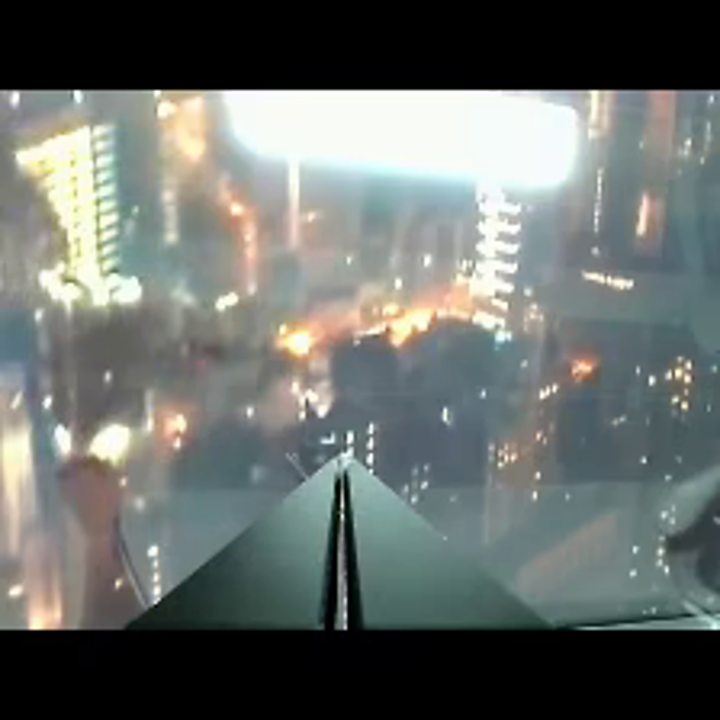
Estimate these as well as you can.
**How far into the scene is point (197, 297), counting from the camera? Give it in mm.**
323 mm

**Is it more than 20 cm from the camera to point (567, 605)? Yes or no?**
Yes

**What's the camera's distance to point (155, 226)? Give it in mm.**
313 mm

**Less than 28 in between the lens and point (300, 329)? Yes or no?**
Yes

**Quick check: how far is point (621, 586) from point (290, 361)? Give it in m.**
0.223 m

